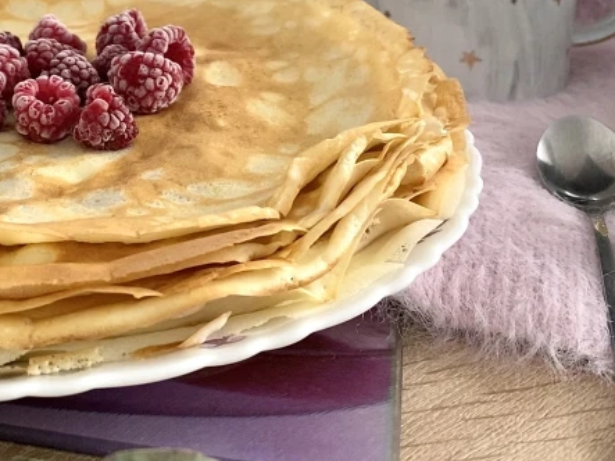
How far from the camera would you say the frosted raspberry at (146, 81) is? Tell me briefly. I'd say 491 millimeters.
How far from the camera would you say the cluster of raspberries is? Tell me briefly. I'd say 485 millimeters.
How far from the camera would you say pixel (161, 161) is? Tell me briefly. I'd say 461 millimeters.
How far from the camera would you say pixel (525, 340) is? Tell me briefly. I'd say 449 millimeters.
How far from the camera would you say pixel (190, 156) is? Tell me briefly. I'd say 464 millimeters.
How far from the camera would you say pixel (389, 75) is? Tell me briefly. I'd say 501 millimeters.
